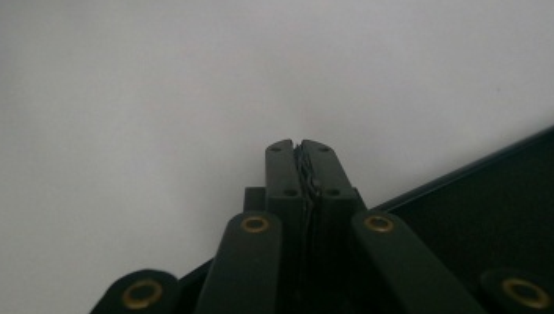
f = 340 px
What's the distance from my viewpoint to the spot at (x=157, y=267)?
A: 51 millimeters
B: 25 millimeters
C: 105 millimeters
C
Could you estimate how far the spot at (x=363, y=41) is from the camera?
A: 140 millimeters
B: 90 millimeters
A
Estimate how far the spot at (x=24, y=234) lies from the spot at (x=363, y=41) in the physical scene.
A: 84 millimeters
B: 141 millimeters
B
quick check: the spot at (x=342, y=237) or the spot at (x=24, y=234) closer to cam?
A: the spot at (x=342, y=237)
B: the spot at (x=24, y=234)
A
